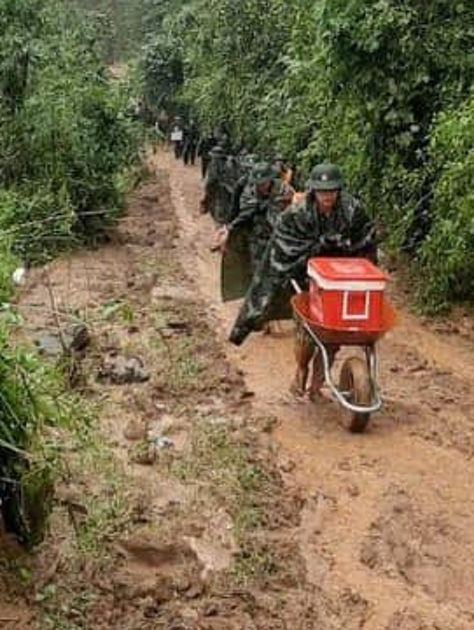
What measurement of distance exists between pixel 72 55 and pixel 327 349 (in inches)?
404

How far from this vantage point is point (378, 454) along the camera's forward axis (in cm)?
575

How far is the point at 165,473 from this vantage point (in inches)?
218

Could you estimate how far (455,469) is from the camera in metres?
5.44

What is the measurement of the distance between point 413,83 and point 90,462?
6.26 meters

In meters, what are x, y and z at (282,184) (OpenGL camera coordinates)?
(0.51, 1.45, -10.39)

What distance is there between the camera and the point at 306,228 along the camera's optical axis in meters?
6.66

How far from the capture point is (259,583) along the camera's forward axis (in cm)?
426

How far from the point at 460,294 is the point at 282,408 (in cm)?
291

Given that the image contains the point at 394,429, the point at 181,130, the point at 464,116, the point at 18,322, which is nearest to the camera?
the point at 18,322

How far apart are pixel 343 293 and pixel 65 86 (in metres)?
9.89

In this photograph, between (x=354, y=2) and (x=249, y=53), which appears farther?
(x=249, y=53)

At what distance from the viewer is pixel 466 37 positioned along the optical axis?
385 inches

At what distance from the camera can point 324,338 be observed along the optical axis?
239 inches

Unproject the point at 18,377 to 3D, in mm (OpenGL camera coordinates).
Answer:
(-967, -278, -4125)

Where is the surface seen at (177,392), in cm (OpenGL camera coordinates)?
(-46, -60, -712)

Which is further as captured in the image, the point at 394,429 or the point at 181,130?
the point at 181,130

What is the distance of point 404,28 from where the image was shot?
32.3ft

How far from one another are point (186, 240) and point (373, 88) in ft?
18.3

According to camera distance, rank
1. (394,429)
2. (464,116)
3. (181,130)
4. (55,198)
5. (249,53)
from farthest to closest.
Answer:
(181,130) > (249,53) > (55,198) > (464,116) > (394,429)

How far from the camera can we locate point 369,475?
5.46 metres

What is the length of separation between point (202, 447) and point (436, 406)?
5.86 feet
